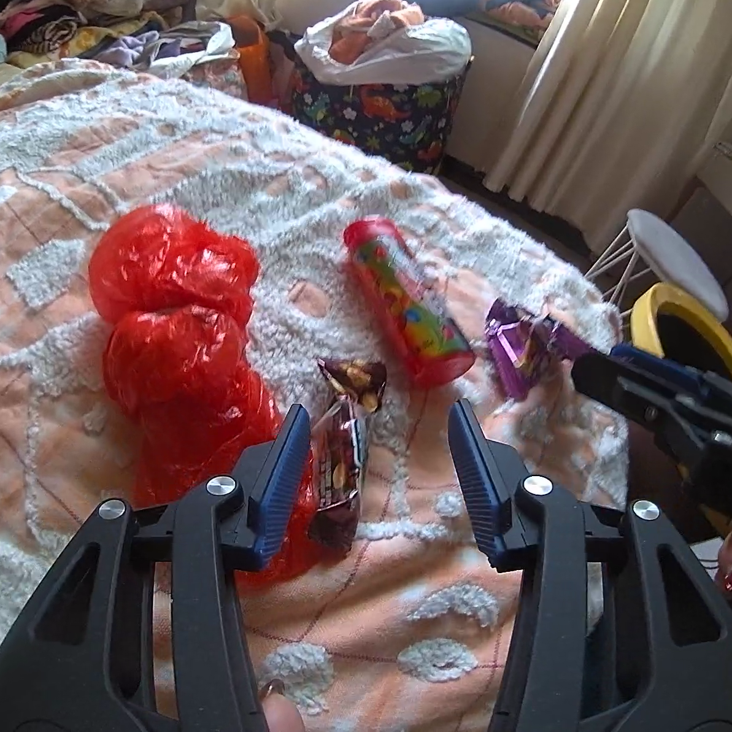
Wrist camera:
(1) Suppose the dark brown snack wrapper @ (339, 434) is to be moved into the purple wrapper @ (526, 342)'s column of the photo. Is the needed shift toward the left? Format: JSON
Solution: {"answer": "no"}
(2) If the image were rotated 90 degrees counterclockwise, would the purple wrapper @ (526, 342) be below or above the dark brown snack wrapper @ (339, 434)? Format: JSON
Solution: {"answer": "above"}
